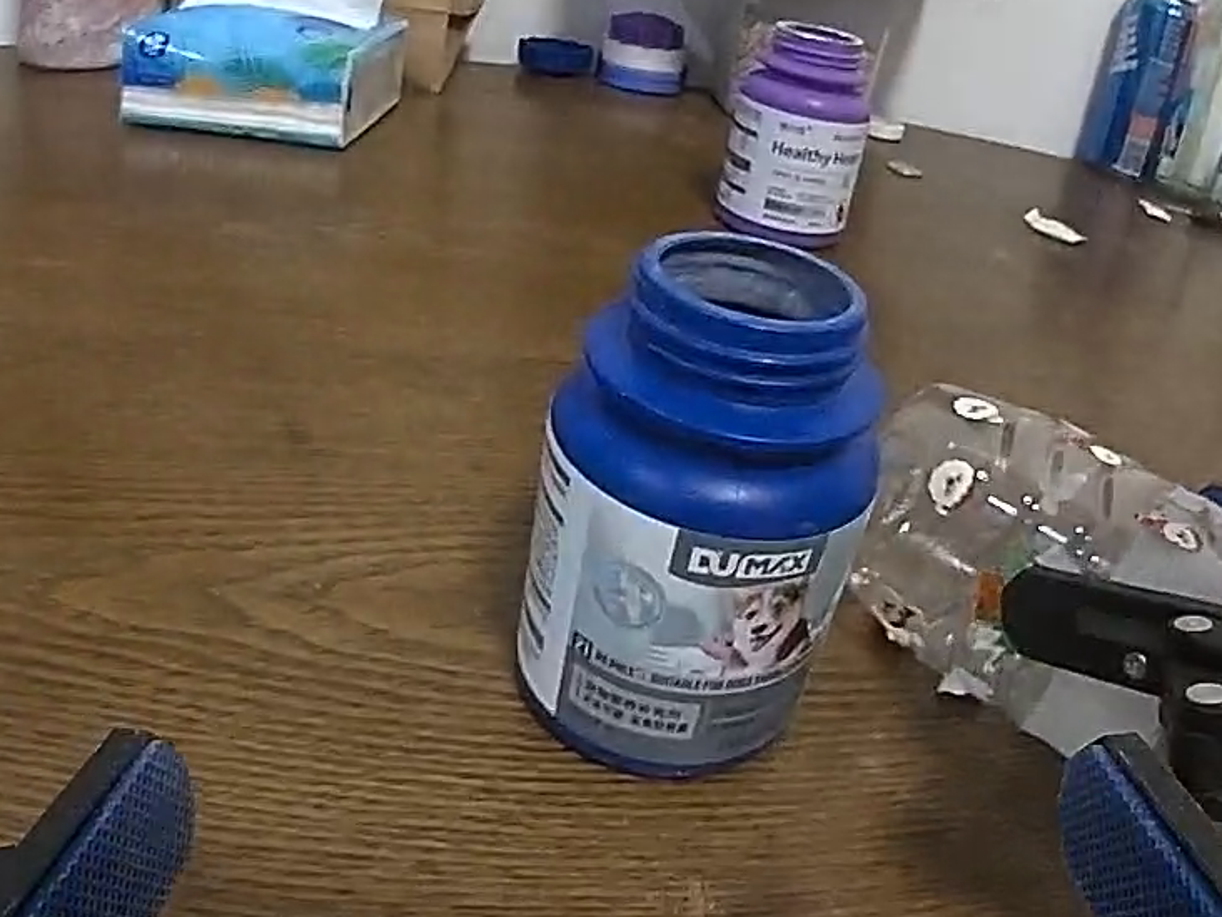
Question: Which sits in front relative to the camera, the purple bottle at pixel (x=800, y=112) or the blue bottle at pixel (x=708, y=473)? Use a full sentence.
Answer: In the depth comparison of the purple bottle at pixel (x=800, y=112) and the blue bottle at pixel (x=708, y=473), the closer one is the blue bottle.

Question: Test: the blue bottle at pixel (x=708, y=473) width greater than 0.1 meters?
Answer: No.

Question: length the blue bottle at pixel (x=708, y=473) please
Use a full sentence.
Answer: The longest visible dimension of the blue bottle at pixel (x=708, y=473) is 0.106 meters.

